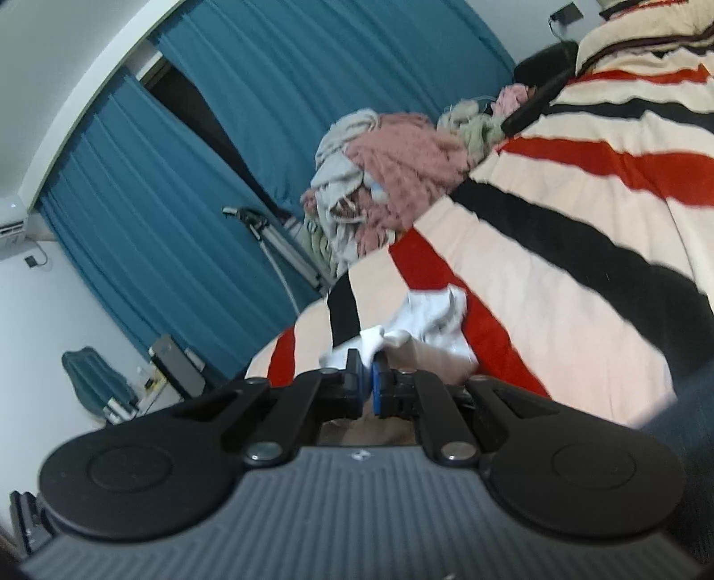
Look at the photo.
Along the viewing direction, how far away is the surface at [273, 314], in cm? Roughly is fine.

193 centimeters

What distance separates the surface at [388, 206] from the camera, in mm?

1306 millimeters

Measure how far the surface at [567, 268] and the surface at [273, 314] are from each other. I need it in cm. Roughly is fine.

177 centimeters

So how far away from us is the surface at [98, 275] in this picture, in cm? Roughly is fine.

172 centimeters

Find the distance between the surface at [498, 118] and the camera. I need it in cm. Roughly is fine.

128 centimeters

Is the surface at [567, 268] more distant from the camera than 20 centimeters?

yes

